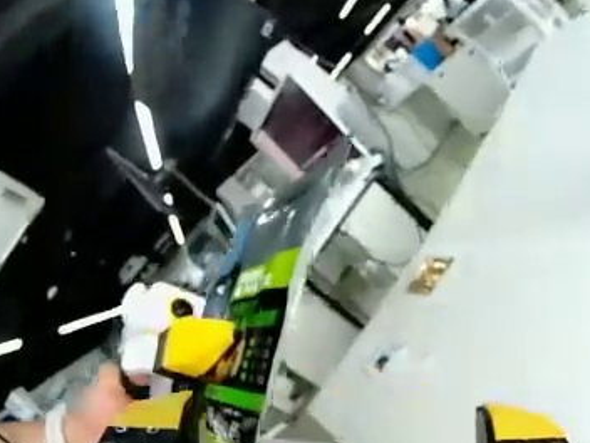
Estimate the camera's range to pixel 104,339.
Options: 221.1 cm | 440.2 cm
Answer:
440.2 cm
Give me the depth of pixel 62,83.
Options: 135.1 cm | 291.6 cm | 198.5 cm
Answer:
198.5 cm
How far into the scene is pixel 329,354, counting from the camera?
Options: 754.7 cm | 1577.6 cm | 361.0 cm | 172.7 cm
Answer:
172.7 cm
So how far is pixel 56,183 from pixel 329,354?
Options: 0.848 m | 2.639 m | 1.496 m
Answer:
2.639 m
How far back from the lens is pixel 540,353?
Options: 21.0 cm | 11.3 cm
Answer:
21.0 cm
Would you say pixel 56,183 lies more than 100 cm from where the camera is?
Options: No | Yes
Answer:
Yes
